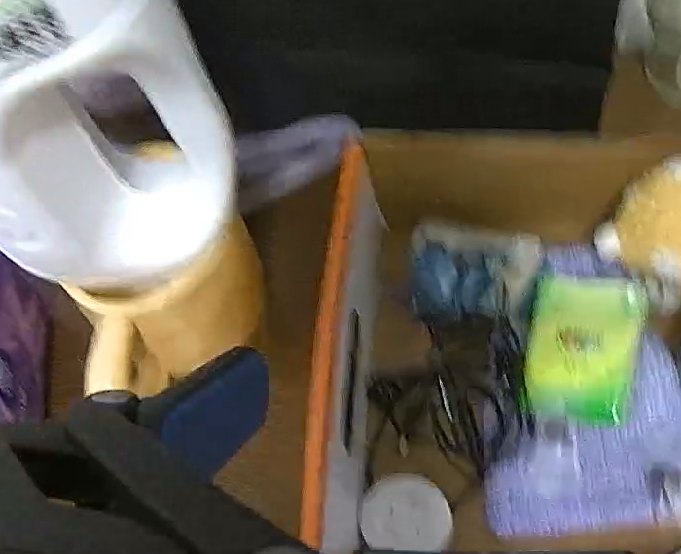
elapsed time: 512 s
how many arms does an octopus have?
eight
From this vantage point, how far off is the green tissue pack at (581,341)?
Estimated at 31.3 centimetres.
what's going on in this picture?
a blurry view from above of a white plastic jug with a handle next to an open cardboard box holding black cables, a bright green packet and a light purple cloth, with part of a dark gripper in the corner.
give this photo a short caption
open box of odds and ends beside a white jug
Which is the more faraway one, the orange-edged cardboard box at (332,331) or point (230,10)?
Point (230,10) is deeper.
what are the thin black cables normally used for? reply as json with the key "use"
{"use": "carrying power or data between devices"}
Need to know the nearer one: the purple cloth at (591,467) or the white jug at (6,58).
Pretty sure it's the white jug.
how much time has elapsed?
512 s
